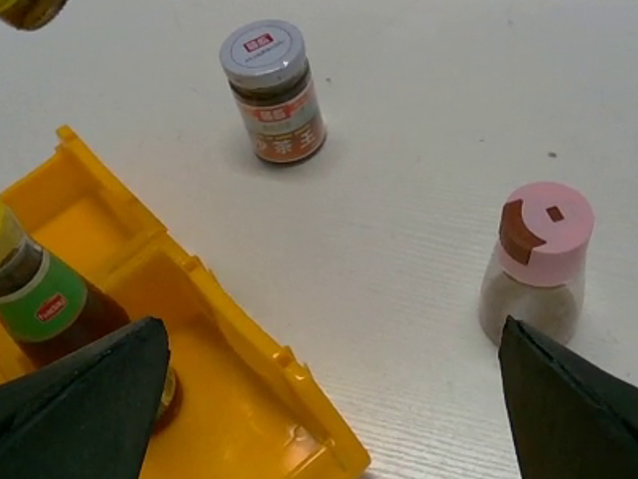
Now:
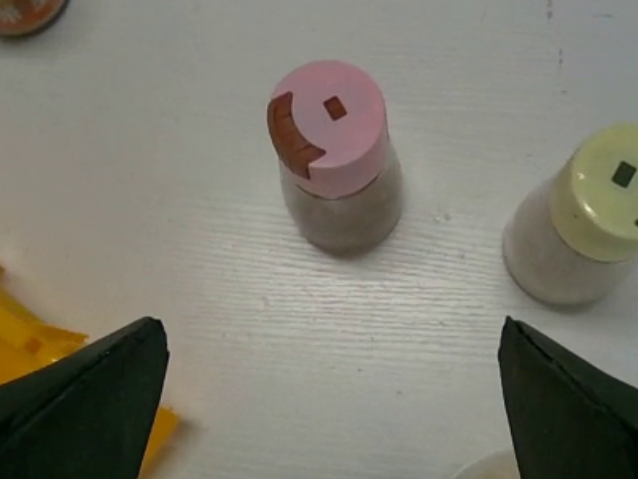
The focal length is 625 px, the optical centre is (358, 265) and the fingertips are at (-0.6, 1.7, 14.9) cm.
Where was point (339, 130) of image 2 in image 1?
[557, 229]
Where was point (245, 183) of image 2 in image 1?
[442, 293]
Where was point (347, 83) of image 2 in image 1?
[565, 199]
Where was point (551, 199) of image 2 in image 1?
out of view
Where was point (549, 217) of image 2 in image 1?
out of view
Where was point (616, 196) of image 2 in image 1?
out of view
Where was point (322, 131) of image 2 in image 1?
[544, 228]
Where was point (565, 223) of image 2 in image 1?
out of view
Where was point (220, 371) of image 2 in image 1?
[401, 436]
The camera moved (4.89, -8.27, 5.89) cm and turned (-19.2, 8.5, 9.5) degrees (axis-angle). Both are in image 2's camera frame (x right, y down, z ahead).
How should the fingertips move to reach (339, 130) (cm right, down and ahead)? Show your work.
Match in image 1: (557, 229)
Lens distortion: small
Corrected for the turn = (557, 229) rotated by (19.2, -8.5, -9.5) degrees = (444, -15)
Shift in y = -15 − 130 = -145 px
Pixels from centre = -15 − 265 = -280 px
Depth = (focal length × move down − pixels from centre × move ahead) / shift = (625 × (-8.27) − (-280) × 5.89) / (-145) = (-5168.75 − (-1649.2)) / (-145) = -3519.55 / (-145) = 24.3 cm
Right of the camera = (x − centre x) × depth / focal length = (339 − 358) × 24.3 / 625 = -0.7 cm
Down from the camera = (y − centre y) × depth / focal length = (130 − 265) × 24.3 / 625 = -5.2 cm
From the fingertips = (right, down, depth) − fingertips = (-0.7, -5.2, 24.3) − (-0.6, 1.7, 14.9) = (-0.1, -6.9, 9.4) cm
Between the fingers? no
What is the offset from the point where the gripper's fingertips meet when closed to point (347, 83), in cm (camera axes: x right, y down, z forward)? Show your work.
Match in image 1: (565, 199)
Lens distortion: small
Corrected for the turn = (565, 199) rotated by (19.2, -8.5, -9.5) degrees = (449, -51)
Shift in y = -51 − 83 = -134 px
Pixels from centre = -51 − 265 = -316 px
Depth = (focal length × move down − pixels from centre × move ahead) / shift = (625 × (-8.27) − (-316) × 5.89) / (-134) = (-5168.75 − (-1861.24)) / (-134) = -3307.51 / (-134) = 24.7 cm
Right of the camera = (x − centre x) × depth / focal length = (347 − 358) × 24.7 / 625 = -0.4 cm
Down from the camera = (y − centre y) × depth / focal length = (83 − 265) × 24.7 / 625 = -7.2 cm
From the fingertips = (right, down, depth) − fingertips = (-0.4, -7.2, 24.7) − (-0.6, 1.7, 14.9) = (0.2, -8.9, 9.8) cm
Between the fingers? no
